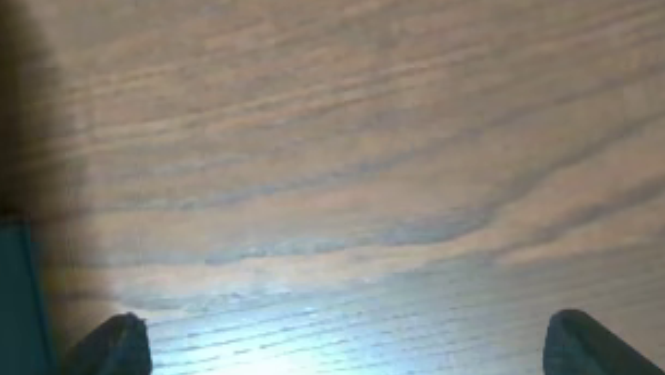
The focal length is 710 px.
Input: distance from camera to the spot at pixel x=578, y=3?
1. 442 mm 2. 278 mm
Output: 2. 278 mm
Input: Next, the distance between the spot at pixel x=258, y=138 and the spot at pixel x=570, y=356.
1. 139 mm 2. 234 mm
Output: 2. 234 mm
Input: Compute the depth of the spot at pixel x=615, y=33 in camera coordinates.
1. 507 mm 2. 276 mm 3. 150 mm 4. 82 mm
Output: 2. 276 mm
